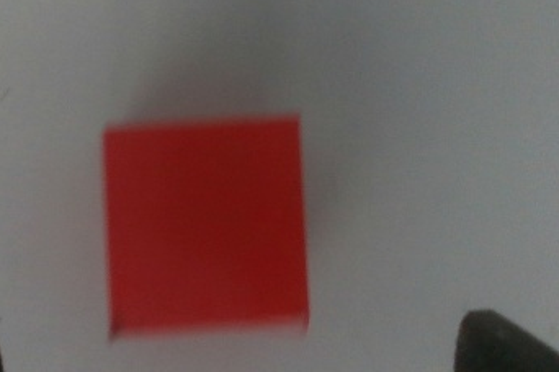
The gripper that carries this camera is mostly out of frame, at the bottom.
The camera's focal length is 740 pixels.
The camera sees the red cube at (203, 188) at a depth of 0.176 m.
I need to move sideways to line up with the red cube at (203, 188), and the move is 0.005 m to the left.
